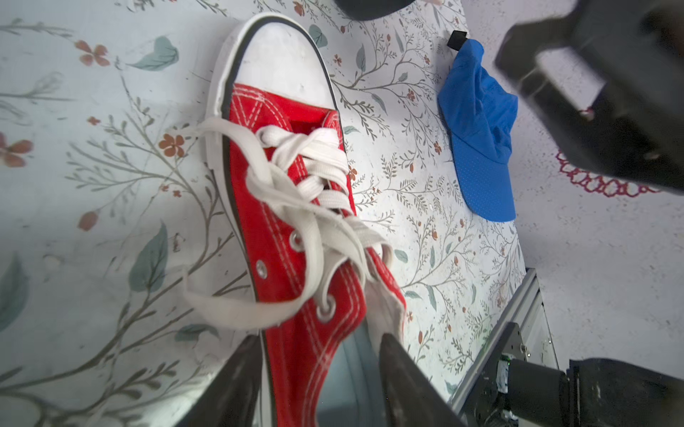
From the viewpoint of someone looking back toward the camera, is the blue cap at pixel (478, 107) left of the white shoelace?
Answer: Yes
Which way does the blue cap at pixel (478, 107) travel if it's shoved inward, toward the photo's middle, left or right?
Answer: Left
